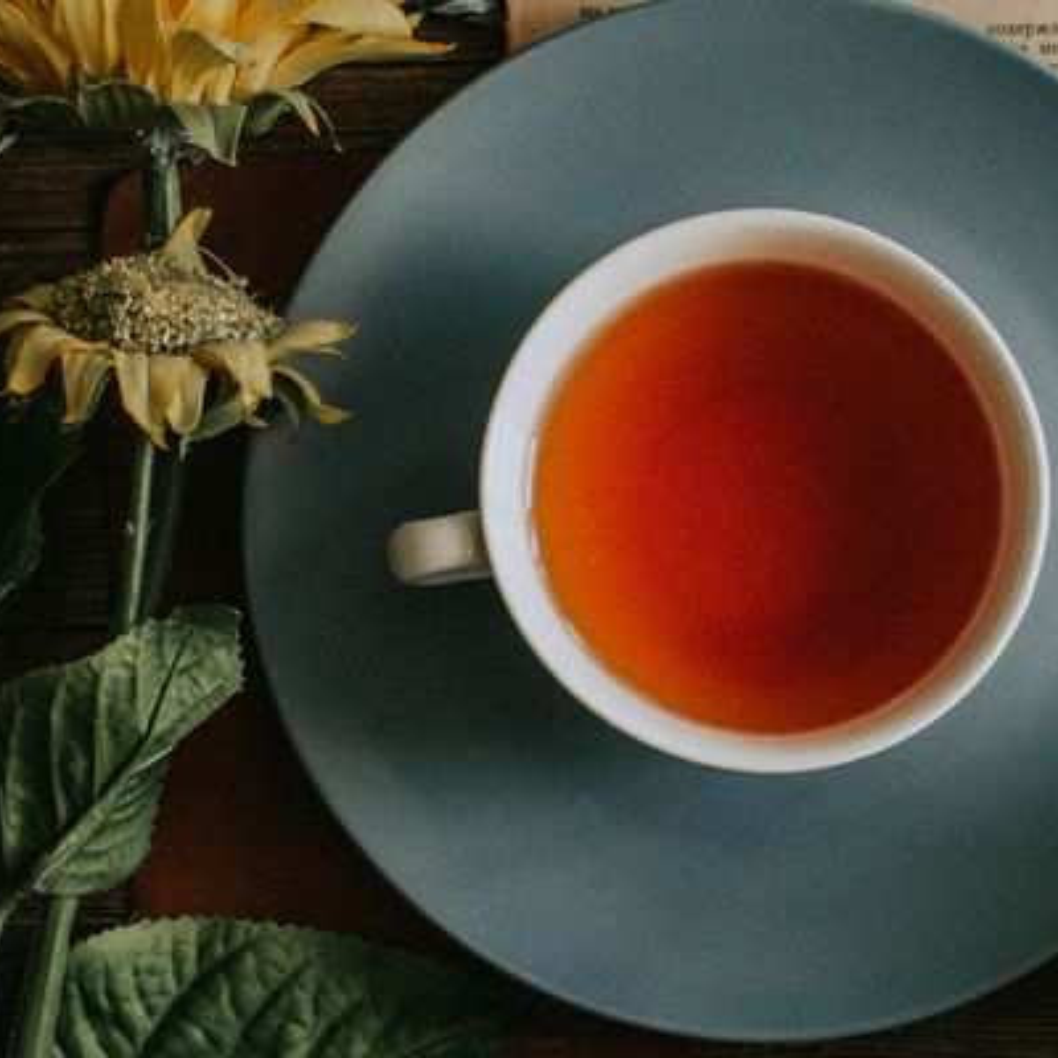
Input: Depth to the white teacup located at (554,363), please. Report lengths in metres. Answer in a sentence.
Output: The estimated depth of the white teacup located at (554,363) from the camera is 0.46 m.
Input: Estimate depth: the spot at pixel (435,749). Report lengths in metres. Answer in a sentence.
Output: From the viewpoint of this photo, the spot at pixel (435,749) is 0.48 m away.
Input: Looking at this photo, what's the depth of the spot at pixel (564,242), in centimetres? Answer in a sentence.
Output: The range from the camera to the spot at pixel (564,242) is 48 cm.
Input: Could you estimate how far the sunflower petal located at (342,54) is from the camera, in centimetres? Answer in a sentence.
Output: The estimated depth of the sunflower petal located at (342,54) from the camera is 45 cm.
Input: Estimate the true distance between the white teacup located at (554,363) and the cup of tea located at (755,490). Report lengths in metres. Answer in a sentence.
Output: The Euclidean distance from the white teacup located at (554,363) to the cup of tea located at (755,490) measures 0.05 m.
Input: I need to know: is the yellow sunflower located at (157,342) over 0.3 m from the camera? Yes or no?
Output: yes
